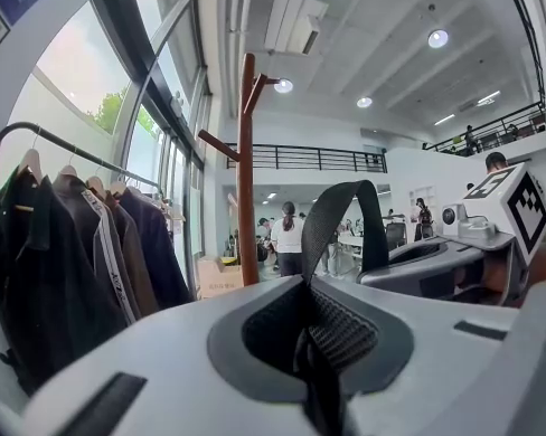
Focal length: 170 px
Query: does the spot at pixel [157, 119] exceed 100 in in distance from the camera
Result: No.
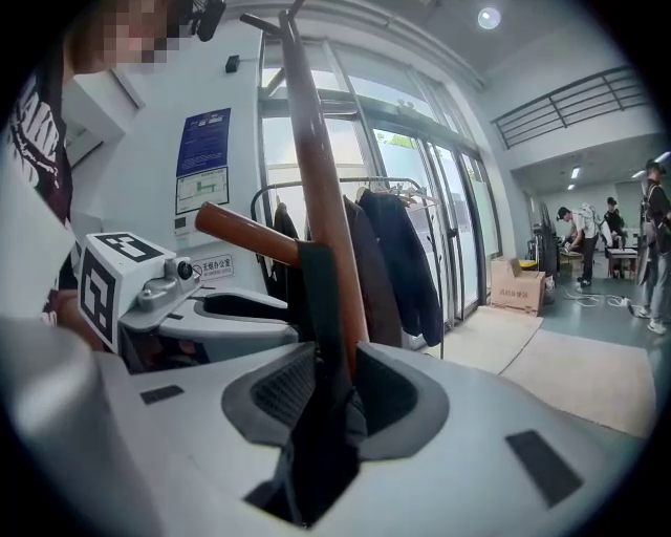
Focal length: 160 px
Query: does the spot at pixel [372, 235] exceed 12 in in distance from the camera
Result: Yes.
